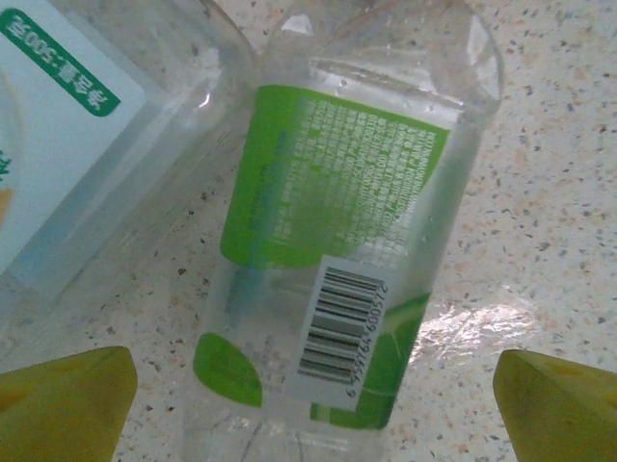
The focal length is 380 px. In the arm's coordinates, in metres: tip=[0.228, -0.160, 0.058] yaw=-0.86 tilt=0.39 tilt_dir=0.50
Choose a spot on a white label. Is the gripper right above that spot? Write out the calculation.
White label: pixel (339, 334)
Going straight down, the gripper lands at: (313, 368)
Error right in the picture ≈ 0.005 m
Error up in the picture ≈ 0.012 m
Picture right, in the arm's axes = (cos(yaw), sin(yaw)) = (cos(-0.86), sin(-0.86)) = (0.652, -0.758)
Picture up, in the arm's axes = (-sin(yaw), cos(yaw)) = (0.758, 0.652)
Move = error right × picture right + error up × picture up = 0.005 × (0.652, -0.758) + 0.012 × (0.758, 0.652) = (0.012, 0.004) m
New position = tip + move = (0.228, -0.160) + (0.012, 0.004) = (0.240, -0.156) m
Length of the move = √(0.012² + 0.004²) = 0.013 m
Lined up (within 0.02 m)? 0.013 < 0.02, so yes
